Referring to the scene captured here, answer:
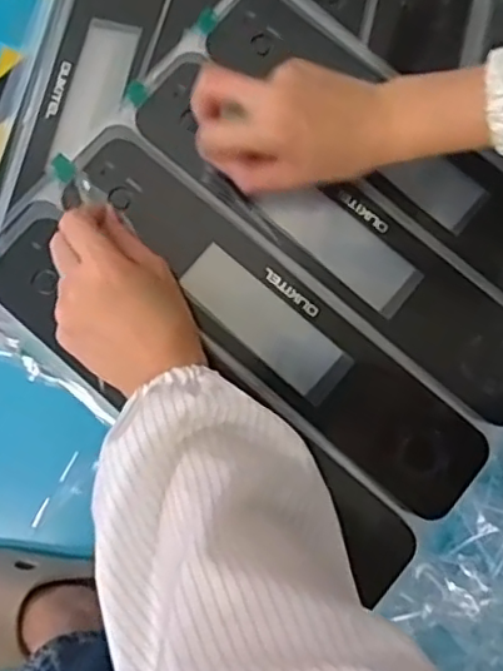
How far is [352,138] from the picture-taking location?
1.326ft

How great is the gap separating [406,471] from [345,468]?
0.036 meters

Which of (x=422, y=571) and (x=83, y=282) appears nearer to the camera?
(x=83, y=282)

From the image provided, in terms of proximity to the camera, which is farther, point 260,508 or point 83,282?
point 83,282

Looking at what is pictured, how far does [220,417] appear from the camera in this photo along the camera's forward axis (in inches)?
14.89

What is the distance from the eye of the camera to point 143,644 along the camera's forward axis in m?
0.350

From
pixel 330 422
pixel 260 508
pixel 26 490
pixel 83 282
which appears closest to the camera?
pixel 260 508

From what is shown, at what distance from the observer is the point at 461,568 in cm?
69.0

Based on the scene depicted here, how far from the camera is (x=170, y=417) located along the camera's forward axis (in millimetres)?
361

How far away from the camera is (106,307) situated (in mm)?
399

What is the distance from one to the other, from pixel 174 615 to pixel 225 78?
27.9cm

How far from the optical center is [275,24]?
474 millimetres

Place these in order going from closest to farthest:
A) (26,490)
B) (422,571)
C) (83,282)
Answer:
(83,282) < (422,571) < (26,490)

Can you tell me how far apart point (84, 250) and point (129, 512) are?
0.143 m

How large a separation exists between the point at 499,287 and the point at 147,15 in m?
0.309

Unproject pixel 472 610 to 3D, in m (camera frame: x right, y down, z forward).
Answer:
(0.199, 0.243, 0.676)

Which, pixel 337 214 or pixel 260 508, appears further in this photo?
pixel 337 214

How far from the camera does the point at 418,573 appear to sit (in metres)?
0.710

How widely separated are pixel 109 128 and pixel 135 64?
0.053m

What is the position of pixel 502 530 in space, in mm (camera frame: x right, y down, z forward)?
(234, 177, 688)

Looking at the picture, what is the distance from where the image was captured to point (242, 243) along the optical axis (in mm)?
462

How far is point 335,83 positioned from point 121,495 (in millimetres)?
253

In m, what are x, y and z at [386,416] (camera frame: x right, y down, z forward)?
(0.083, 0.048, 0.449)
